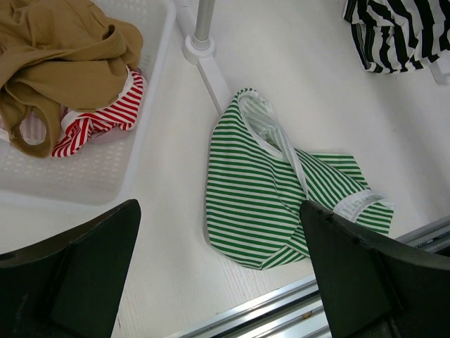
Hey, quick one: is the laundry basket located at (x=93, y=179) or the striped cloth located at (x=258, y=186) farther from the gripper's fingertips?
the laundry basket
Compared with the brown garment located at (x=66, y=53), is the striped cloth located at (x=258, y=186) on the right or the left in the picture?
right
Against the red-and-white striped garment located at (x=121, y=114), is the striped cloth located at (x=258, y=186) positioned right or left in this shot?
right
